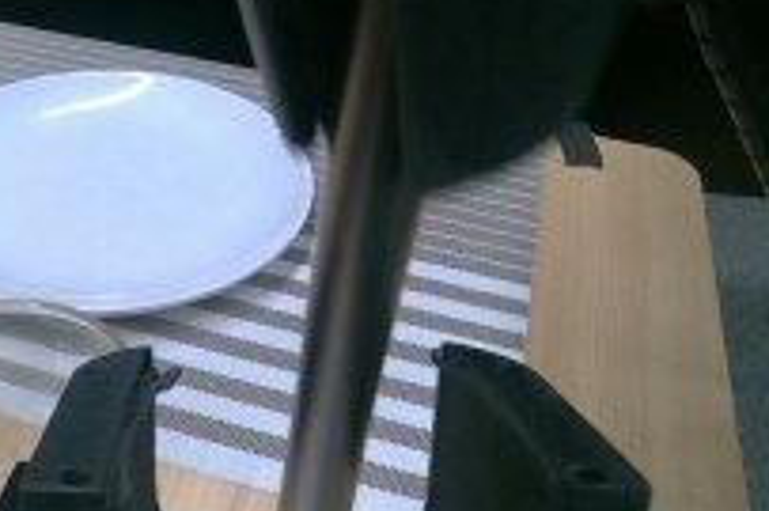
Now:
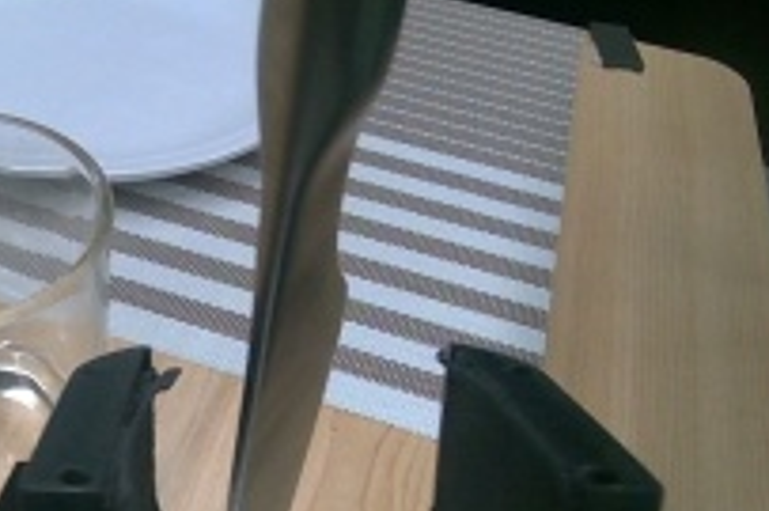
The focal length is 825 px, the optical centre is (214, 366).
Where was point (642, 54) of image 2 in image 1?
[601, 150]
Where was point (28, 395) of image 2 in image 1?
out of view
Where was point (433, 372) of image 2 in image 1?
[417, 474]
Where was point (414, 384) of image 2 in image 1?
[401, 486]
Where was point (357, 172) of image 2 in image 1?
hidden
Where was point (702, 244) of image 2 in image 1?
[655, 336]
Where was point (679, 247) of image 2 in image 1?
[635, 341]
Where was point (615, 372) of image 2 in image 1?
hidden
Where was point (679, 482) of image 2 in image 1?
out of view
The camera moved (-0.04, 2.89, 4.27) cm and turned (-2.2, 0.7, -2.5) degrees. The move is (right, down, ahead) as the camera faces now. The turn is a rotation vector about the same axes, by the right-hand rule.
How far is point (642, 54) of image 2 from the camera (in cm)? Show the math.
Match in image 1: (601, 150)
Lens distortion: small
Corrected for the turn = (601, 150) rotated by (2.2, -0.7, 2.5) degrees = (603, 134)
Disparity in y = 134 - 54 = 80 px
Pixels from centre = 134 - 366 = -232 px
Depth = (focal length * move down - pixels from centre * move ahead) / disparity = (825 * 2.89 - (-232) * 4.27) / 80 = (2384.25 - (-990.64)) / 80 = 3374.89 / 80 = 42.2 cm
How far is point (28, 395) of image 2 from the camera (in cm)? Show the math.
Match in image 1: out of view, so can't triangulate
Estimated depth ≈ 17.1 cm
